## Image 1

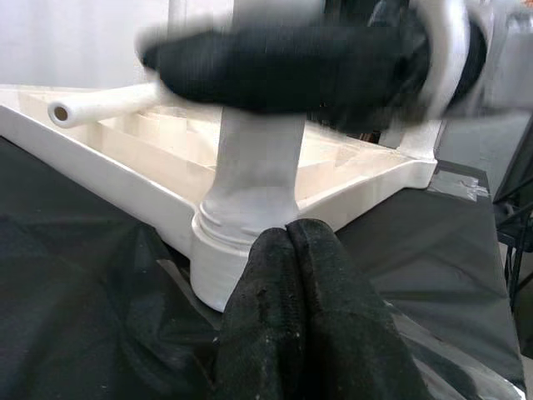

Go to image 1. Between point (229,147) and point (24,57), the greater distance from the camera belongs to point (24,57).
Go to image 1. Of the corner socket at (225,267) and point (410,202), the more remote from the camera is point (410,202).
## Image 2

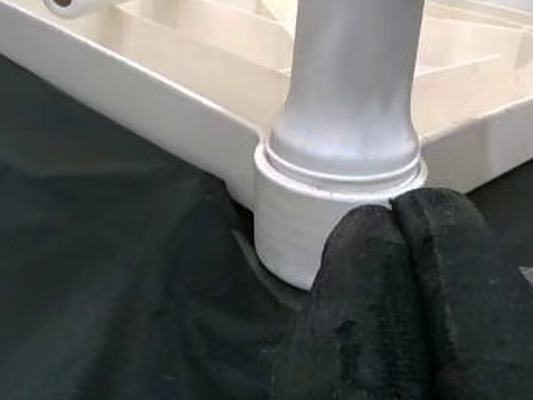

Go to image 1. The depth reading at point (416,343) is six inches.
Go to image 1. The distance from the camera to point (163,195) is eight inches.
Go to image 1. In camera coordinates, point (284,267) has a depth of three inches.
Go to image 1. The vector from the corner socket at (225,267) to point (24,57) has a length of twenty-eight inches.
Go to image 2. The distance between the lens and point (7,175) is ten inches.
